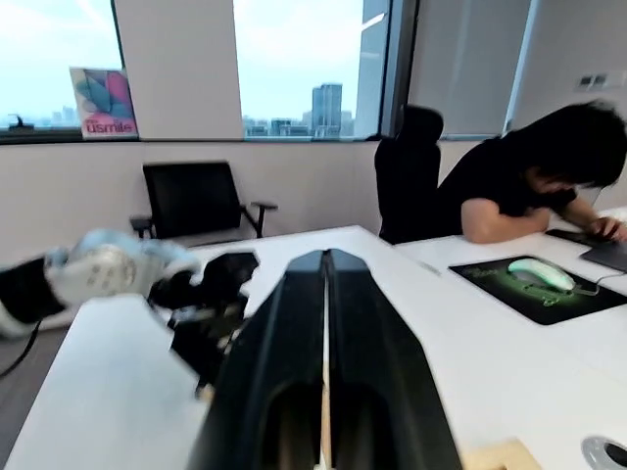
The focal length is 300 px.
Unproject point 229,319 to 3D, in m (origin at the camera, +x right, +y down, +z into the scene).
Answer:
(-0.091, 0.073, 0.307)

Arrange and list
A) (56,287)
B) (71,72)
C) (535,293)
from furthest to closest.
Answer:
(71,72) → (535,293) → (56,287)

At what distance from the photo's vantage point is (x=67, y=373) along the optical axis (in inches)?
16.08

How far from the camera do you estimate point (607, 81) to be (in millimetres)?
1754

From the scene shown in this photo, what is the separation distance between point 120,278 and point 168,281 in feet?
0.143

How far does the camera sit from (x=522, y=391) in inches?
14.33

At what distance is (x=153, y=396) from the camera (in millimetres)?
370

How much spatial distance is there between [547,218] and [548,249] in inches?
7.36

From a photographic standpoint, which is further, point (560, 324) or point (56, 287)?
point (560, 324)

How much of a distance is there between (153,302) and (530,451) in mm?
420

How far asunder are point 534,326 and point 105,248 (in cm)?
61.3

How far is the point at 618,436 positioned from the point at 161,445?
0.479 meters

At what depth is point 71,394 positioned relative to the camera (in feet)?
1.232

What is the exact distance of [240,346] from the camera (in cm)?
6.5

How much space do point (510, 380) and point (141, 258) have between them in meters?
0.465

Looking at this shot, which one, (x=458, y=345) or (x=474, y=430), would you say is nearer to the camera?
(x=474, y=430)

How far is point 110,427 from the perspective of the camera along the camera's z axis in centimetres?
33.2

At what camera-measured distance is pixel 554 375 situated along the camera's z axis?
0.385 meters

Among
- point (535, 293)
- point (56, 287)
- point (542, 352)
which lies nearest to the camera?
point (56, 287)

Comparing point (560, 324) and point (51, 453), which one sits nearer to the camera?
point (51, 453)

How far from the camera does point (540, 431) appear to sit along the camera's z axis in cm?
31.2

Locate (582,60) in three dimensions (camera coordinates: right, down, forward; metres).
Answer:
(1.689, -1.212, 1.858)

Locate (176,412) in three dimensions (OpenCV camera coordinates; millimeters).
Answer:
(-164, 190, 347)
